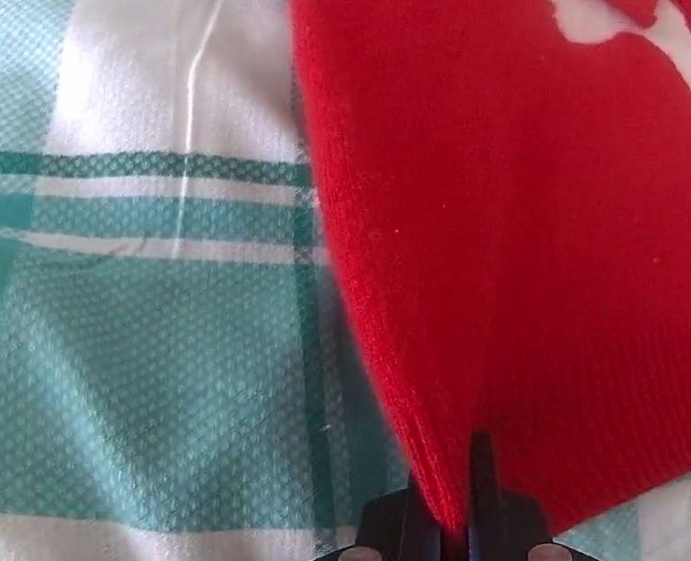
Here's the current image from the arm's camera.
The estimated depth of the red knit sweater located at (543, 180) from the camera is 17.2 centimetres.
Point (305, 171) appears at a camera distance of 15.5 centimetres.
Point (257, 254) lies at roughly 14.3 centimetres from the camera.
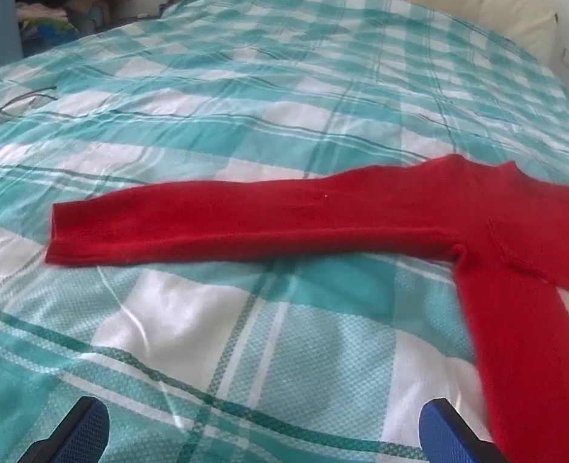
The estimated depth of the red sweater located at (564, 377) from the camera is 19.9 centimetres.
The teal-and-white checked bedspread located at (243, 85) appears at a camera distance of 55.6 centimetres.
Point (359, 87) lies at roughly 65.4 centimetres from the camera.
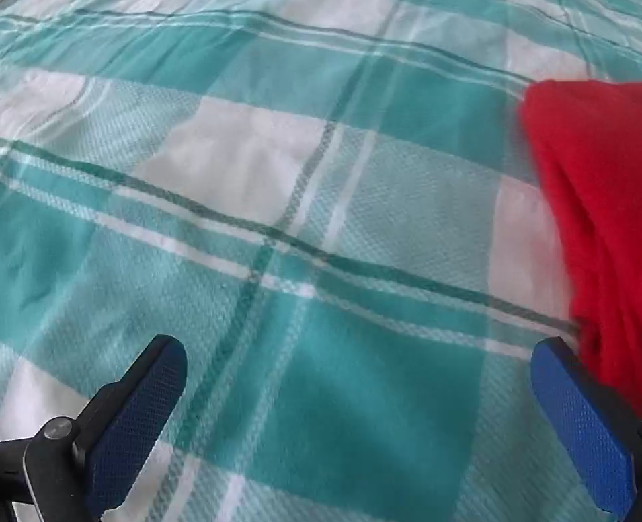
The estimated depth of point (154, 72) from the camera is 23.1 centimetres.
Point (516, 344) appears at a camera distance of 15.3 centimetres.
Point (536, 208) lies at roughly 19.2 centimetres from the camera.
